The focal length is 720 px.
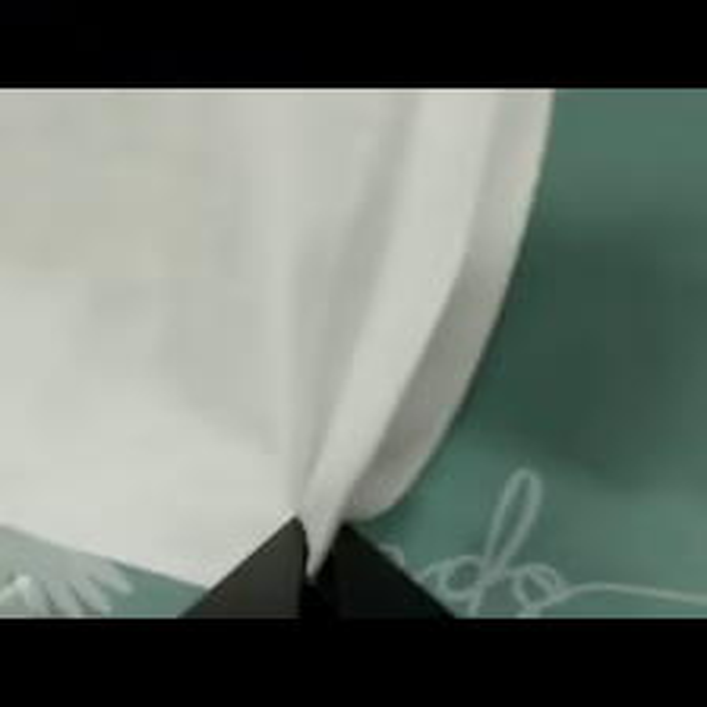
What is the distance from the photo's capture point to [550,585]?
17.4 cm

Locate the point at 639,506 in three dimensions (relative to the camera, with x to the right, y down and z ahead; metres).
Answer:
(0.070, 0.024, 0.153)

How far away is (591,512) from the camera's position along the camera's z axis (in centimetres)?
15.9

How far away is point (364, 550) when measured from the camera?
0.165 m

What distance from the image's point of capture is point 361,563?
0.157m

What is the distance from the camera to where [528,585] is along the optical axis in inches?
6.96

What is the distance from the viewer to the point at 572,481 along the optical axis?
157 millimetres

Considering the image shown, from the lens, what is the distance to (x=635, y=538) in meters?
0.157

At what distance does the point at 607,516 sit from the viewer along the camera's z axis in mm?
157

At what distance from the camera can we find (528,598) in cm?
17.9
